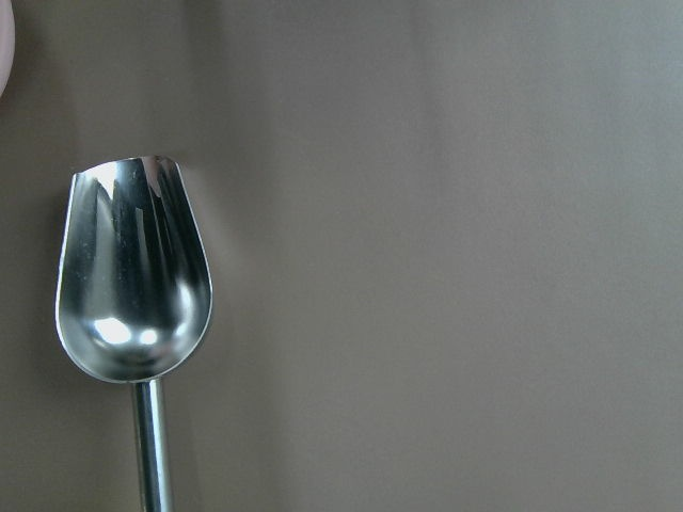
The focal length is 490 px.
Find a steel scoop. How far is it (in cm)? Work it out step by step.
Location: (133, 276)
Edges: (58, 334), (204, 334)
Span in the image = 204 - 58 = 146 px
Real span ≈ 8.7 cm
Depth = focal length × real span / span in the image = 490 × 8.7 / 146 = 29.2 cm
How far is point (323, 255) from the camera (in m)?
0.343
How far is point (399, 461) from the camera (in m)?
0.347
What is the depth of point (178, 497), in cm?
34.6
